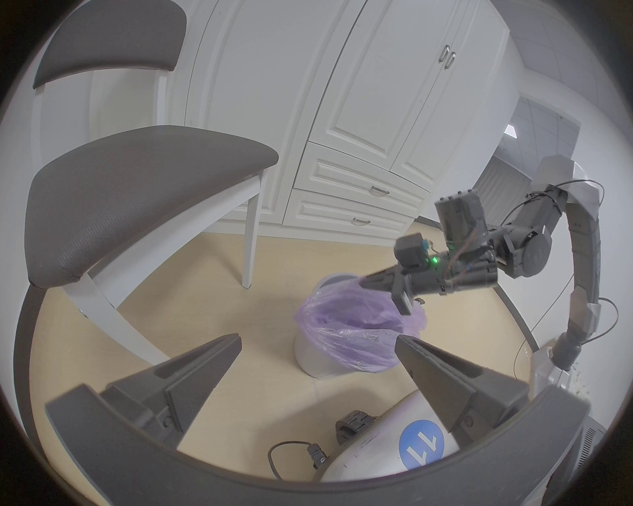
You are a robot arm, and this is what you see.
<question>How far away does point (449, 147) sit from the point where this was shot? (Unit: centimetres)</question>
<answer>About 65.2 centimetres from the camera.</answer>
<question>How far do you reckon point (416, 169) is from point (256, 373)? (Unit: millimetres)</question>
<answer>About 1028 millimetres apart.</answer>
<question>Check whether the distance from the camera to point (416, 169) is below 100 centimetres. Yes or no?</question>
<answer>yes</answer>
